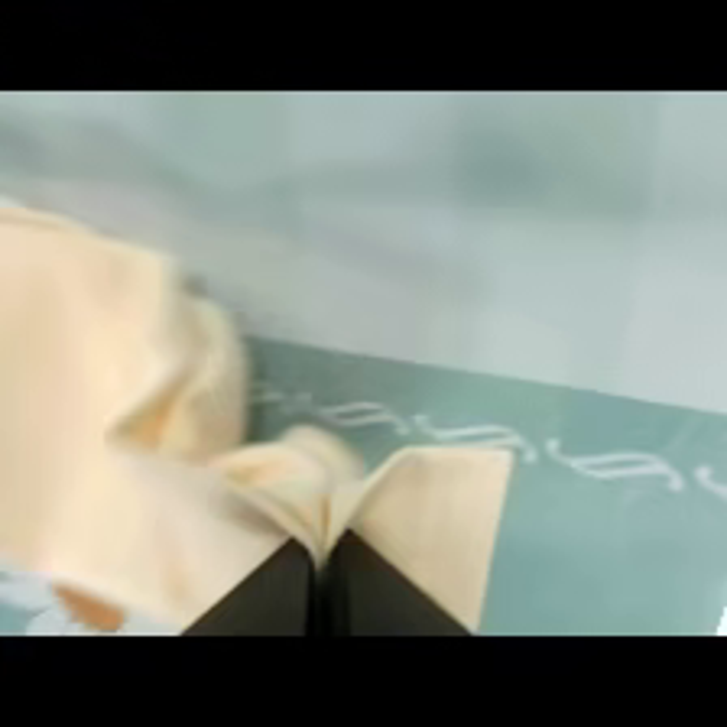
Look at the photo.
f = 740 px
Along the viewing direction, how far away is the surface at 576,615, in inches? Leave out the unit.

8.8

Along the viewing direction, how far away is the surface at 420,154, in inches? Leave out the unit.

6.9

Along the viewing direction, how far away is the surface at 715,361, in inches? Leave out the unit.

6.8

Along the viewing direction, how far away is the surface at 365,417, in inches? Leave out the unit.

8.9

